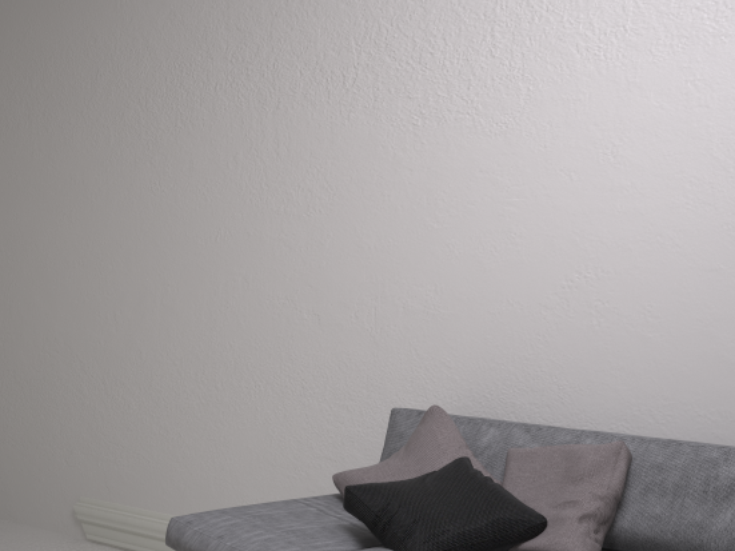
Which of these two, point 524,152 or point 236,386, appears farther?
point 236,386

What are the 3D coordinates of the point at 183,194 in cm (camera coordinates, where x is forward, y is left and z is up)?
(495, 77, 34)

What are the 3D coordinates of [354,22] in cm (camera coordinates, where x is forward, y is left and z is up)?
(436, 5, 92)

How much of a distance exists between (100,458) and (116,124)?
4.85 feet

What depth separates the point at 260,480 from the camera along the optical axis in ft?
15.1

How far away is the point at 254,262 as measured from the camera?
15.3 ft

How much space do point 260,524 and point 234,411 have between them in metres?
1.57

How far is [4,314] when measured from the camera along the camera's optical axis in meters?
5.80

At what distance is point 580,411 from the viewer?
3664 mm

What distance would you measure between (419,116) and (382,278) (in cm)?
58

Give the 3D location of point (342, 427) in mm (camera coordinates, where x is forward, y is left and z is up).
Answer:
(4318, 92, -558)

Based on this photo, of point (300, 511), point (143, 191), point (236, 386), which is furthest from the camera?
point (143, 191)

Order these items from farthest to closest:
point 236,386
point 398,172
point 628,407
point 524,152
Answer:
point 236,386 → point 398,172 → point 524,152 → point 628,407

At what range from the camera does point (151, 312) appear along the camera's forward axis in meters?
5.06

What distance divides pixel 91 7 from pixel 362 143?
1807mm

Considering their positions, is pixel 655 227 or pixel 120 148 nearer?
pixel 655 227

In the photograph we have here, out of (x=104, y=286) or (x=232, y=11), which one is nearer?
(x=232, y=11)

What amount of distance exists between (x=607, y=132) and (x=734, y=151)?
16.6 inches

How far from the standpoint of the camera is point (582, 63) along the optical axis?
3716 millimetres

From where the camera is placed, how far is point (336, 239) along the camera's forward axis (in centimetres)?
437

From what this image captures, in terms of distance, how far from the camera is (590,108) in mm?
3691

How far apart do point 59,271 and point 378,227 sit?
1.94 meters

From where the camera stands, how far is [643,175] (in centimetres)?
356
